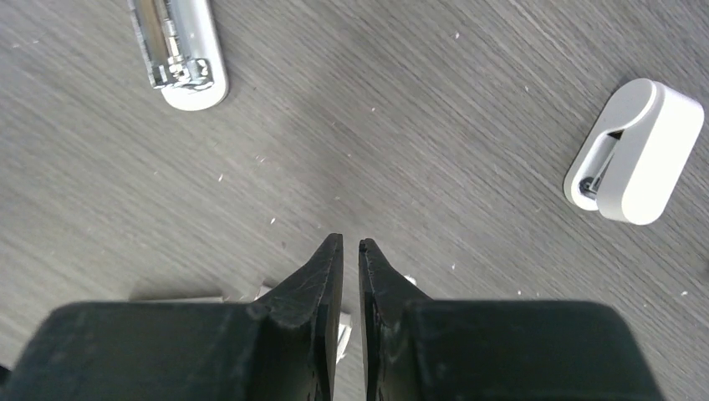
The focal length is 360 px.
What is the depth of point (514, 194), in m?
0.197
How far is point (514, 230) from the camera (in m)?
0.203
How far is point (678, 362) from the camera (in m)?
0.234
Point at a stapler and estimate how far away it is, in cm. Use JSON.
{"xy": [624, 173], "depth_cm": 16.1}
